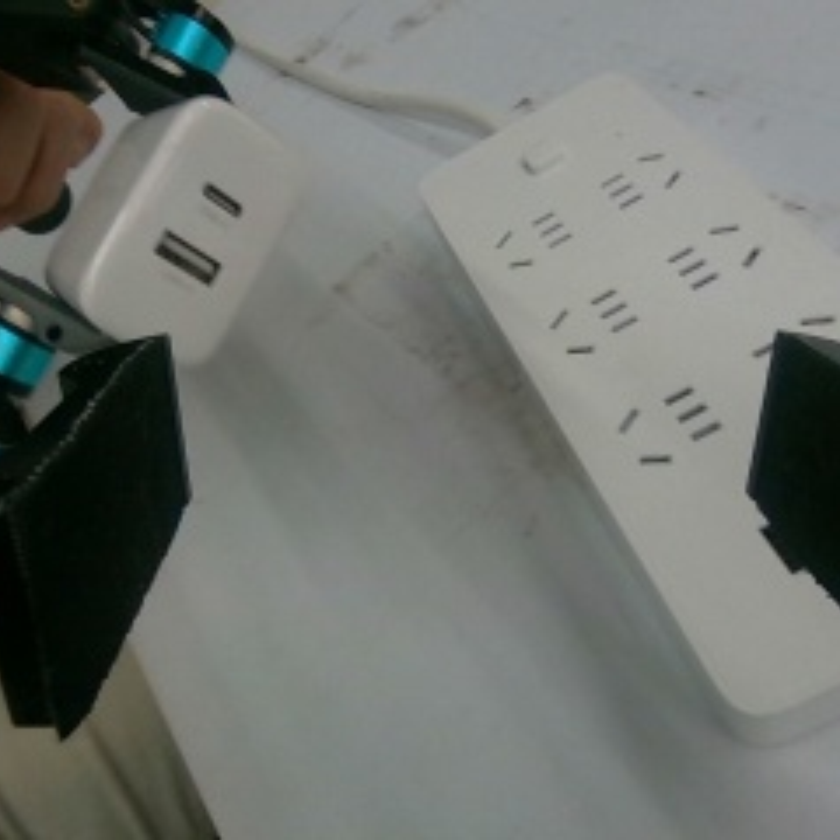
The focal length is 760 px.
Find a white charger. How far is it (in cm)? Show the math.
Location: (169, 236)
Edges: (96, 178), (257, 270)
Size in the image = sqrt((257 - 96)**2 + (270 - 178)**2) = 185 px
True size ~ 3.7 cm
Distance from the camera = focal length * true size / size in the image = 760 * 3.7 / 185 = 15.2 cm
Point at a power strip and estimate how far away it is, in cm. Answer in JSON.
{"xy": [642, 271], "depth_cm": 22.4}
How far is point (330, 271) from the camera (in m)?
0.326
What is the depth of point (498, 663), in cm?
20.8
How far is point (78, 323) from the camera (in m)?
0.154
